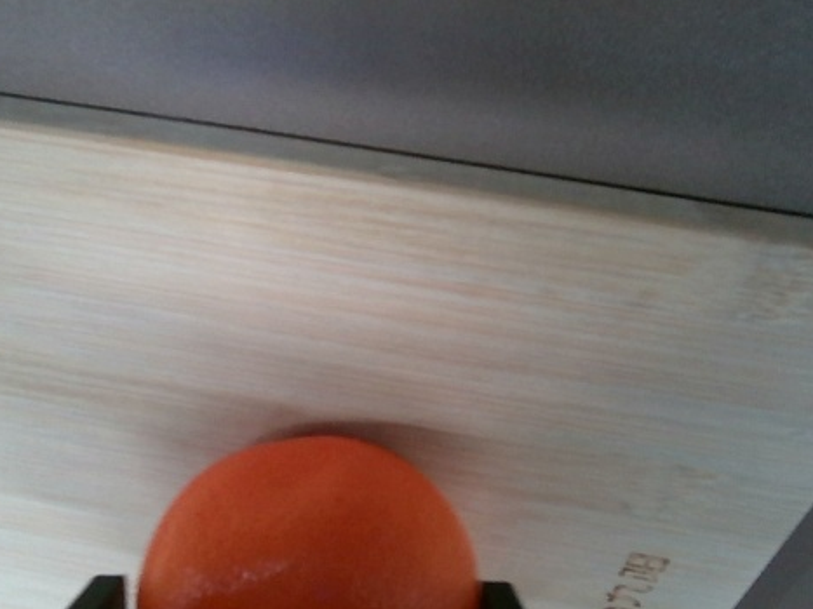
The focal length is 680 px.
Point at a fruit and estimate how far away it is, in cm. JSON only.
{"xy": [310, 583], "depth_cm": 12.0}
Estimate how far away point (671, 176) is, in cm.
12.6
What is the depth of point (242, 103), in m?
0.13
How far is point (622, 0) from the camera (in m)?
0.11
